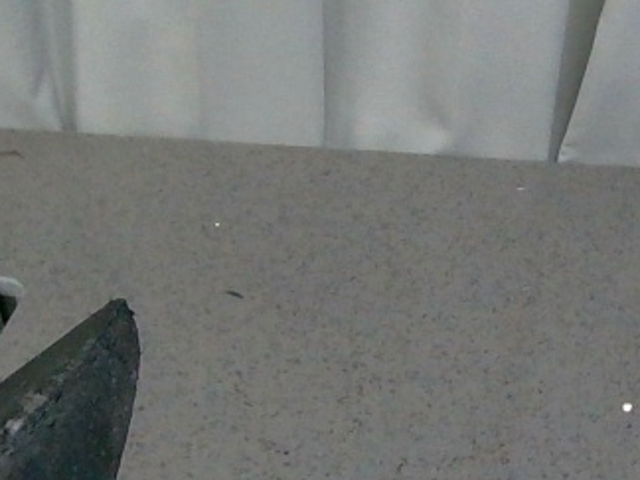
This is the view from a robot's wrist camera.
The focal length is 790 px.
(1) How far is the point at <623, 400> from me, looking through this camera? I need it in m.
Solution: approximately 0.452 m
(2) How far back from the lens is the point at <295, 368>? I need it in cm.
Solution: approximately 46.9 cm
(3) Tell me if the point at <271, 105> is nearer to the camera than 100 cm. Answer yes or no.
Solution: yes
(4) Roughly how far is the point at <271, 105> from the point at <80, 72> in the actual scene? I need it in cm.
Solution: approximately 15.4 cm
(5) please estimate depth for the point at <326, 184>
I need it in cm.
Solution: approximately 61.8 cm
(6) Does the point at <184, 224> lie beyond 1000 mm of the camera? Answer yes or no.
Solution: no
